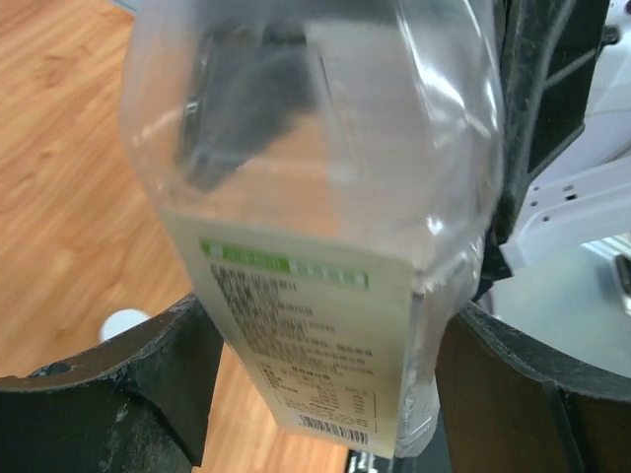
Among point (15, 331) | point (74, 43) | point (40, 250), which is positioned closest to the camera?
point (15, 331)

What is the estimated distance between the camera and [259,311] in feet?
0.36

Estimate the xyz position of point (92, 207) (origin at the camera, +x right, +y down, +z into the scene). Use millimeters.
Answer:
(-209, -27, 407)

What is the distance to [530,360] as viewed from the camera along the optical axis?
8.3cm

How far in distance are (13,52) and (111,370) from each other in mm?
531

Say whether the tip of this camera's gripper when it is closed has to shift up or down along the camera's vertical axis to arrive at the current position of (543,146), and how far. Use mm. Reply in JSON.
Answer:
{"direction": "up", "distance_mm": 45}

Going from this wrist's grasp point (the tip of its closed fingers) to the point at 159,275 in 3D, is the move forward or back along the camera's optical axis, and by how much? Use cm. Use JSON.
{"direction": "forward", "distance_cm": 24.9}

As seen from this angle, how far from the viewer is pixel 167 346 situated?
3.60 inches

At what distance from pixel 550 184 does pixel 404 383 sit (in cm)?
33.1

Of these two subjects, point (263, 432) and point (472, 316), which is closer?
point (472, 316)

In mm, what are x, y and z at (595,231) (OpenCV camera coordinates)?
(243, -5, 357)

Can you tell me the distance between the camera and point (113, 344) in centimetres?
9.2

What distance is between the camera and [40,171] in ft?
1.33

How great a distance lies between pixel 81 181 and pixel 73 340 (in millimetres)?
158

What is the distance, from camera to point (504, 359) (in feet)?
0.28

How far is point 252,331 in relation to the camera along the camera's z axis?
119mm

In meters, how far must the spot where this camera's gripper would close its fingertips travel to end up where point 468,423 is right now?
0.06

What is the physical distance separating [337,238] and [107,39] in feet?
1.87

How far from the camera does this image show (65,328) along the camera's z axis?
1.129ft

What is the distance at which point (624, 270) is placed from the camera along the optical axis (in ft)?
2.25

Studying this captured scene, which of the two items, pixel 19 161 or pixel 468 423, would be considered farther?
pixel 19 161

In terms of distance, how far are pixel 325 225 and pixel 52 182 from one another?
0.41 meters

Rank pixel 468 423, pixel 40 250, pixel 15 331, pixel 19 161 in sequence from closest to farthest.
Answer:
1. pixel 468 423
2. pixel 15 331
3. pixel 40 250
4. pixel 19 161

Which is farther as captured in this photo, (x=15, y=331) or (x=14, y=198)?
(x=14, y=198)

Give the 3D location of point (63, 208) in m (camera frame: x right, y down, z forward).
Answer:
(-0.229, -0.026, 0.397)

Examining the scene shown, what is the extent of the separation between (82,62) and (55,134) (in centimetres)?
11.7

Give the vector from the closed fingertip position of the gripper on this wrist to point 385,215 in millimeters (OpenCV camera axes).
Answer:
(9, -23, -66)
